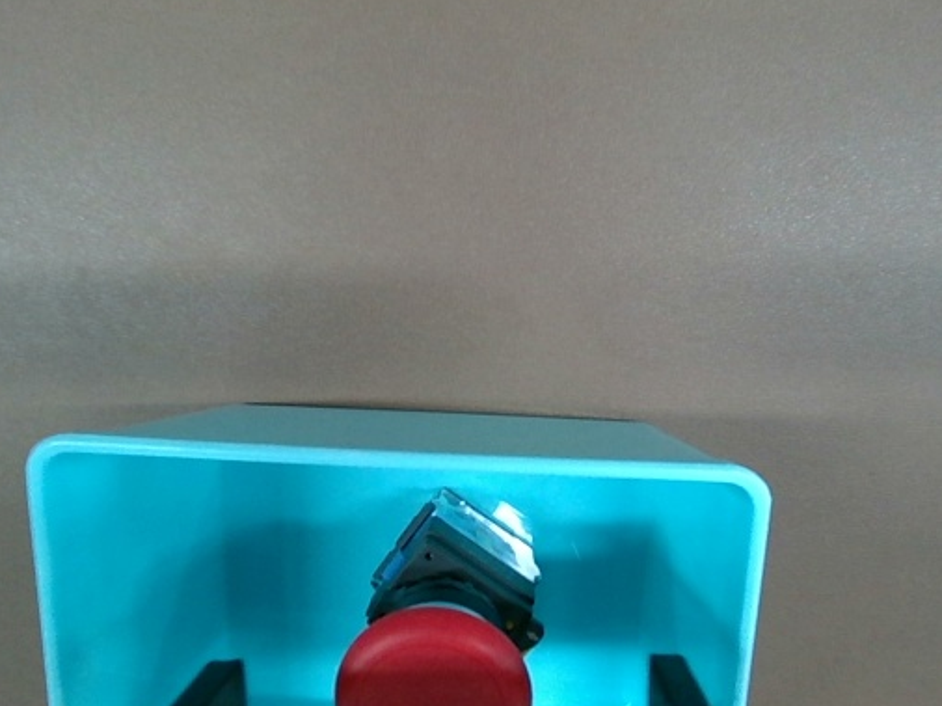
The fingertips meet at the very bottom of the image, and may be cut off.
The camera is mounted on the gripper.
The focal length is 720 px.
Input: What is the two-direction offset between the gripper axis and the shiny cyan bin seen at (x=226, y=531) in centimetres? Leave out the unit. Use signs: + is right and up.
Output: -6.9, +2.1
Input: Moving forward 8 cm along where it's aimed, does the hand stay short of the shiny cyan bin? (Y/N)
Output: N.
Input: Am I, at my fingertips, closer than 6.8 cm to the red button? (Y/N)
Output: Y.
